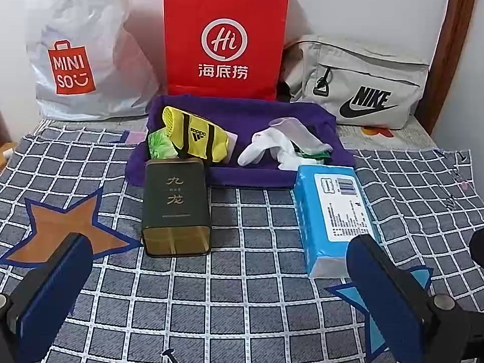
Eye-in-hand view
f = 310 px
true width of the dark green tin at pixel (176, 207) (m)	0.08
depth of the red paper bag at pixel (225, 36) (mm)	549
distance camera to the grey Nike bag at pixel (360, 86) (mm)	587
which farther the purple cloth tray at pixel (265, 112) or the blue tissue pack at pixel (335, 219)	purple cloth tray
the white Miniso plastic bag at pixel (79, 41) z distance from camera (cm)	45
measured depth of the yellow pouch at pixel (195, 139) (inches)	17
